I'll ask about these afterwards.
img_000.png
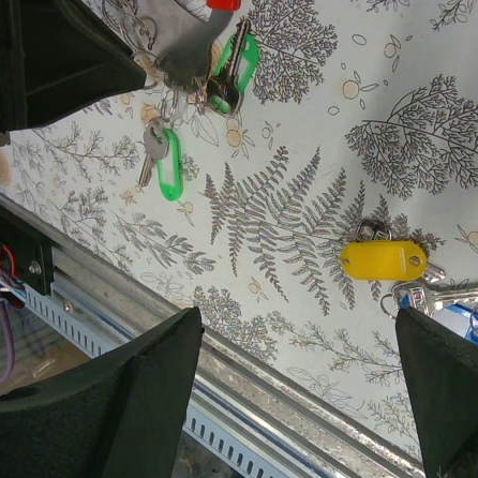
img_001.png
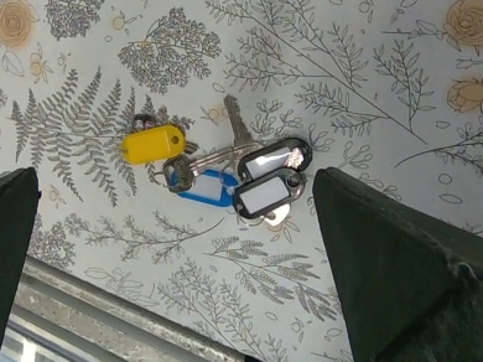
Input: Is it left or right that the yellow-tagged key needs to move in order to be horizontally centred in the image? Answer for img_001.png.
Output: right
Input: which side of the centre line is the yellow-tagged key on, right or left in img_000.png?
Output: right
